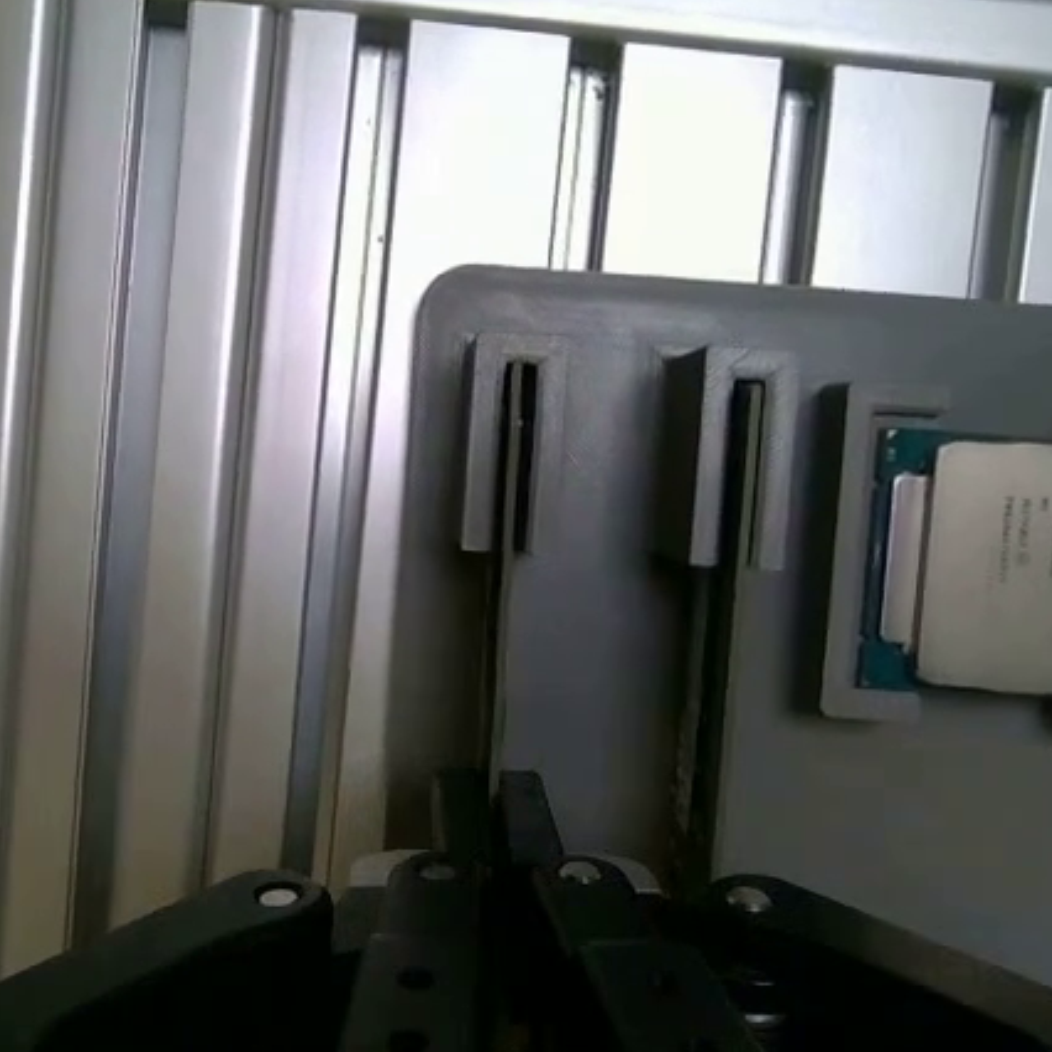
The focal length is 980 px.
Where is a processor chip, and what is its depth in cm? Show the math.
Position in the image: (1021, 554)
Edges: (1012, 692), (1029, 444)
Size in the image = √((1029 - 1012)² + (692 - 444)²) = 249 px
True size ≈ 4.2 cm
Depth = focal length × true size / size in the image = 980 × 4.2 / 249 = 16.5 cm
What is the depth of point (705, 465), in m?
0.152
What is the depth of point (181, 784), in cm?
18.3
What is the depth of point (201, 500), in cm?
18.1
